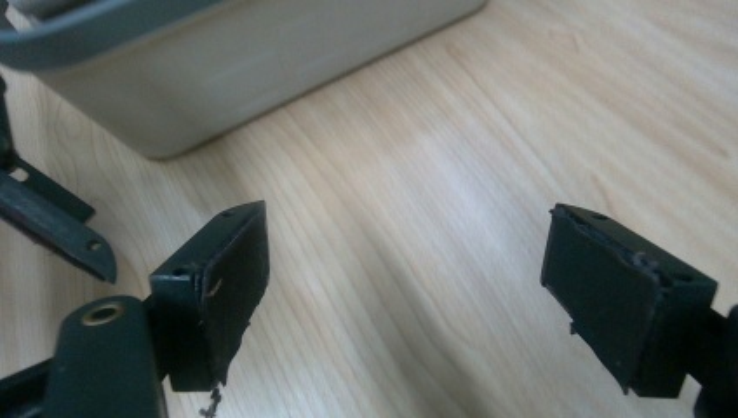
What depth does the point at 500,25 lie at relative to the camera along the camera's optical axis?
0.232 meters

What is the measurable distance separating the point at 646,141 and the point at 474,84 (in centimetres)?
9.0

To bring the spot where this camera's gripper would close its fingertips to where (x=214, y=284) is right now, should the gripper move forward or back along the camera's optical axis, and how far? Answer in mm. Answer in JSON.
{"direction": "back", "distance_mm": 43}

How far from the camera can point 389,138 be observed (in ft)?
0.663

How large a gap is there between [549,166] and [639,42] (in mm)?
104

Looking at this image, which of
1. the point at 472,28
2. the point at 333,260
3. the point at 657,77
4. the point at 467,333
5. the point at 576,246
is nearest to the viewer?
the point at 576,246

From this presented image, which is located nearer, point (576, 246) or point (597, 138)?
point (576, 246)

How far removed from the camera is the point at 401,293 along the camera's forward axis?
16.5cm

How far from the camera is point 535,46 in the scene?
22.1 centimetres

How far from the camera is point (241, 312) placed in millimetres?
81

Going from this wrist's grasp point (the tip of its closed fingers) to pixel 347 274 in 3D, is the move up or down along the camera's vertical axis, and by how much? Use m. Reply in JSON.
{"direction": "down", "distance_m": 0.021}

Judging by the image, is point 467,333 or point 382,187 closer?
point 467,333

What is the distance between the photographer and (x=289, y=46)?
0.614 ft

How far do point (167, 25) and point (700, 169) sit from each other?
24.1 cm

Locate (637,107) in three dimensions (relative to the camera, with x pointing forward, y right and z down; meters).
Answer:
(0.195, 0.141, -0.053)

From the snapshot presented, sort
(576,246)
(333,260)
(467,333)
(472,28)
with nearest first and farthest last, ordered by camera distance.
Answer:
1. (576,246)
2. (467,333)
3. (333,260)
4. (472,28)

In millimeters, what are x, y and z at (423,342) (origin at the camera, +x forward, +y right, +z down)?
(155, 23, 54)

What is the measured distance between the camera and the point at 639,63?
208 millimetres

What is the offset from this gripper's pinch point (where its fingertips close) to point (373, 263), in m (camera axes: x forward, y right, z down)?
(0.060, -0.006, 0.016)

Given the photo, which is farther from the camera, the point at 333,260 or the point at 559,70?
the point at 559,70

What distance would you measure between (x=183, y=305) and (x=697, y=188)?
213 millimetres

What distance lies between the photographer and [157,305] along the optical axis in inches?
2.58

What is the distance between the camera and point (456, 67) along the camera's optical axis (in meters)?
0.220

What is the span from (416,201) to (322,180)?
49 mm

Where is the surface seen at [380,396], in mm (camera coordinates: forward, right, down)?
(147, 5, 73)

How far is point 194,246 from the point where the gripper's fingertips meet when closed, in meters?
0.058

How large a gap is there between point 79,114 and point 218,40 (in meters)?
0.133
